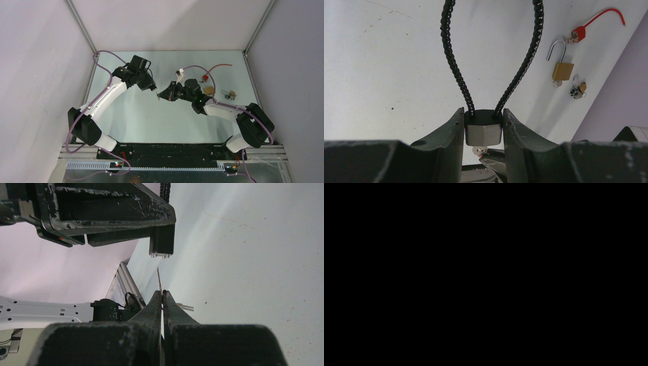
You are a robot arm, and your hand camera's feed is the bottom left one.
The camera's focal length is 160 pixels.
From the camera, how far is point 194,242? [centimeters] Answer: 39.1 cm
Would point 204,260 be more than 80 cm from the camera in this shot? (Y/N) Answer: N
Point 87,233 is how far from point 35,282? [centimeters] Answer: 67.2 cm
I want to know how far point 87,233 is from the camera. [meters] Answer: 0.116 m
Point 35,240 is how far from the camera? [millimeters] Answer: 548 mm
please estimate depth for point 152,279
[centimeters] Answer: 50.4 cm
